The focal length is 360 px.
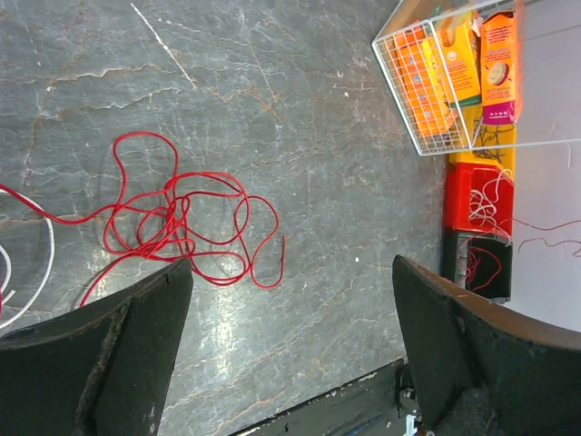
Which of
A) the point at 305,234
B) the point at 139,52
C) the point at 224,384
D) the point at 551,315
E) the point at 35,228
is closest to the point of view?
the point at 35,228

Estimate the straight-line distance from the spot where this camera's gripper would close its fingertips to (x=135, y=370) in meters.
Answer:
0.071

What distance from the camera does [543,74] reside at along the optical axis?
2.479 feet

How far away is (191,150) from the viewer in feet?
0.917

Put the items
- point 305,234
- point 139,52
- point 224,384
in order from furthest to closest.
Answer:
point 305,234 → point 224,384 → point 139,52

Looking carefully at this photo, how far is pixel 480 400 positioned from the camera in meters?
0.077

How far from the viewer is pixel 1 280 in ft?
0.640

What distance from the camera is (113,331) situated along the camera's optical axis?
84 millimetres

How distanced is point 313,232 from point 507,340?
1.048ft

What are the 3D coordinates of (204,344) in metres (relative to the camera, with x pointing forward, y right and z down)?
(0.288, -0.074, 0.102)

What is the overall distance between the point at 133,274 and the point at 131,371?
16.9 cm

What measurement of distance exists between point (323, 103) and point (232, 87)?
12.5 cm

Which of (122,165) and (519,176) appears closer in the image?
(122,165)

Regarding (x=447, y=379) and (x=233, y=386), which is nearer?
(x=447, y=379)

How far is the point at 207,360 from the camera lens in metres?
0.290

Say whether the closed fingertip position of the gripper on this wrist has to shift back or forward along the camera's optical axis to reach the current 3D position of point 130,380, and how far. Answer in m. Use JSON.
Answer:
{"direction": "back", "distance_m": 0.056}

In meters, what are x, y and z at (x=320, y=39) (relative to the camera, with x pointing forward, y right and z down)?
(0.395, 0.028, -0.200)

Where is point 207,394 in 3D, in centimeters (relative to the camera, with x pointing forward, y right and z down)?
(29.0, -7.3, 14.4)

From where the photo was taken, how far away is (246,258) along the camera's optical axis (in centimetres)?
31.9

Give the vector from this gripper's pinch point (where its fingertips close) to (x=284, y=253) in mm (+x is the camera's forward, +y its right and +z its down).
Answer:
(205, -9, 15)

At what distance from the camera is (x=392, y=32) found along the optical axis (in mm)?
466

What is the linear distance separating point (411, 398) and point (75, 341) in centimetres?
54.2

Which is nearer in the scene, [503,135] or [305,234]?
[305,234]

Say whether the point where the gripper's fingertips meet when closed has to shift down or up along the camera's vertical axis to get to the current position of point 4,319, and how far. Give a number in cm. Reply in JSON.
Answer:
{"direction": "down", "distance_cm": 3.6}

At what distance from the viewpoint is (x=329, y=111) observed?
1.333ft

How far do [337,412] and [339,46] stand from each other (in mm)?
431

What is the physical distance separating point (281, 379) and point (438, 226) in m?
0.412
